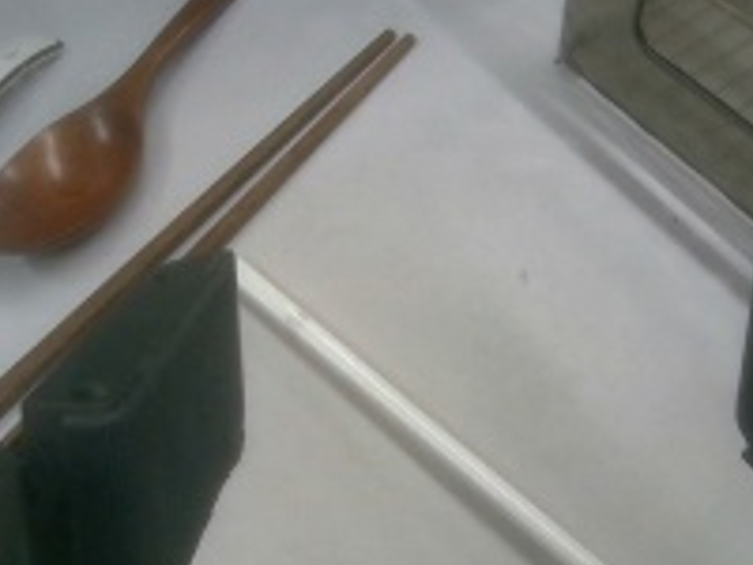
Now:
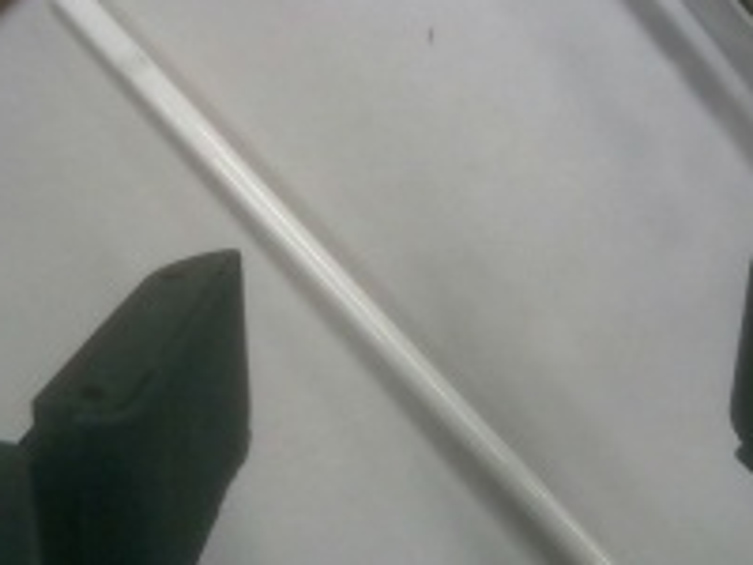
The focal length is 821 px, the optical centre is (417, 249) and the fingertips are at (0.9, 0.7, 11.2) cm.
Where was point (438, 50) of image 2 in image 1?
[531, 288]
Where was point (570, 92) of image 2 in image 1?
[642, 309]
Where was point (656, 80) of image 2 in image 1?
[708, 293]
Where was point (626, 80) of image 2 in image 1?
[684, 296]
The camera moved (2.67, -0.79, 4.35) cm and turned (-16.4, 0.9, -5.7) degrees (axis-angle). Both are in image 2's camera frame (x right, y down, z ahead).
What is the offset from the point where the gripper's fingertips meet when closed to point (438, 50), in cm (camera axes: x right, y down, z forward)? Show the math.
In image 1: (531, 288)
Lens distortion: small
With the camera's turn undone = (531, 288) rotated by (16.4, -0.9, 5.7) degrees = (528, 61)
Disparity in x = 528 − 438 = 90 px
Pixels from centre = 528 − 417 = 111 px
Depth = (focal length × move right − pixels from centre × move ahead) / disparity = (821 × 2.67 − 111 × 4.35) / 90 = (2192.07 − 482.85) / 90 = 1709.22 / 90 = 19.0 cm
Right of the camera = (x − centre x) × depth / focal length = (438 − 417) × 19.0 / 821 = 0.5 cm
Down from the camera = (y − centre y) × depth / focal length = (50 − 249) × 19.0 / 821 = -4.6 cm
Offset = (right, down, depth) − fingertips = (0.5, -4.6, 19.0) − (0.9, 0.7, 11.2) = (-0.4, -5.3, 7.8) cm
Would the fingertips close on that exact spot? no
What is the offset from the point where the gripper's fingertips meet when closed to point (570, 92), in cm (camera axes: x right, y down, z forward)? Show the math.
In image 1: (642, 309)
Lens distortion: small
With the camera's turn undone = (642, 309) rotated by (16.4, -0.9, 5.7) degrees = (636, 94)
Disparity in x = 636 − 570 = 66 px
Pixels from centre = 636 − 417 = 219 px
Depth = (focal length × move right − pixels from centre × move ahead) / disparity = (821 × 2.67 − 219 × 4.35) / 66 = (2192.07 − 952.65) / 66 = 1239.42 / 66 = 18.8 cm
Right of the camera = (x − centre x) × depth / focal length = (570 − 417) × 18.8 / 821 = 3.5 cm
Down from the camera = (y − centre y) × depth / focal length = (92 − 249) × 18.8 / 821 = -3.6 cm
Offset = (right, down, depth) − fingertips = (3.5, -3.6, 18.8) − (0.9, 0.7, 11.2) = (2.6, -4.3, 7.6) cm
Would the fingertips close on that exact spot? no
